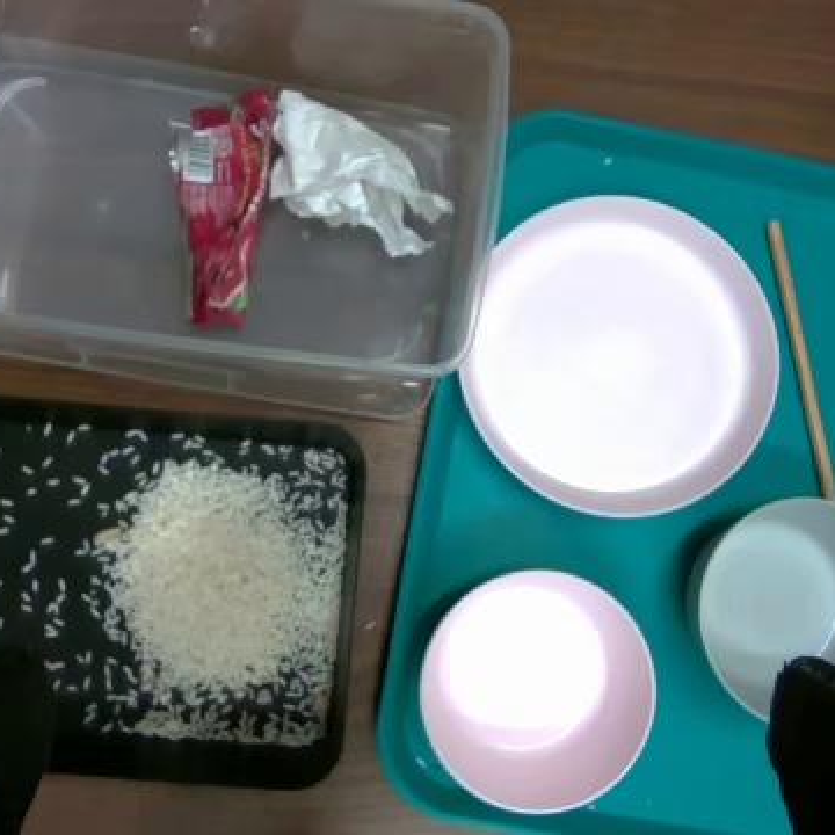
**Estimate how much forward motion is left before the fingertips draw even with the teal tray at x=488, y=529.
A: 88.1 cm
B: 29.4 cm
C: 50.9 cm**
B

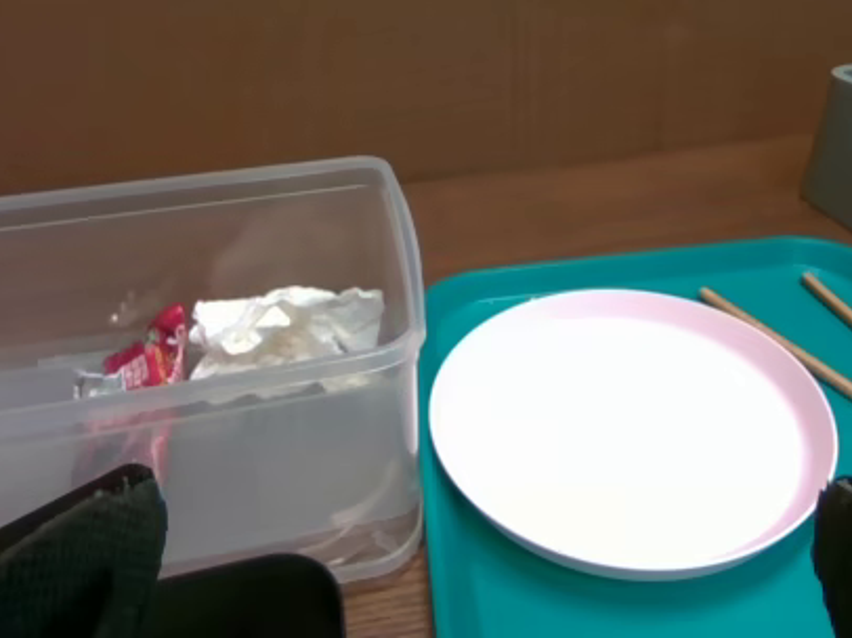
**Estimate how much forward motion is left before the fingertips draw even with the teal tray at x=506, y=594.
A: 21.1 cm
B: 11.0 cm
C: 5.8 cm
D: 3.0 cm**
B

